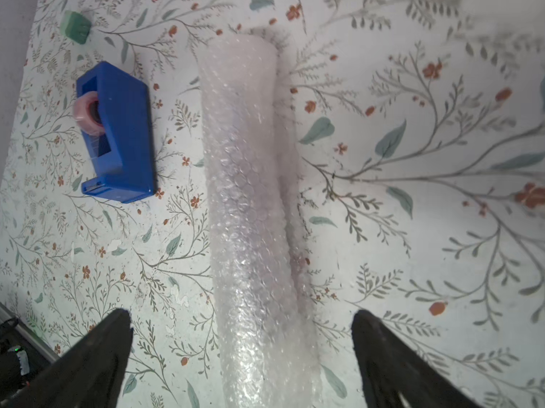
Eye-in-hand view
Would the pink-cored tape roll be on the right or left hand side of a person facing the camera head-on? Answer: right
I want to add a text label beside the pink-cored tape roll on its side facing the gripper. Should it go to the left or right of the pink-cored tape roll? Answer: right
